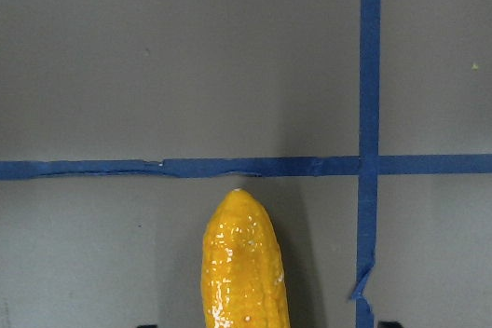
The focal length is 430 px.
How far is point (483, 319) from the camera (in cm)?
23.1
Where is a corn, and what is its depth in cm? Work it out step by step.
Pixel: (250, 306)
Endpoints: (203, 304), (286, 296)
Apparent size = sqrt((286 - 203)**2 + (304 - 296)**2) = 83 px
Actual size ~ 3.9 cm
Depth = focal length * actual size / apparent size = 430 * 3.9 / 83 = 20.2 cm
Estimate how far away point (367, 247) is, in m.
0.23
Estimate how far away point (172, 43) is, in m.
0.21
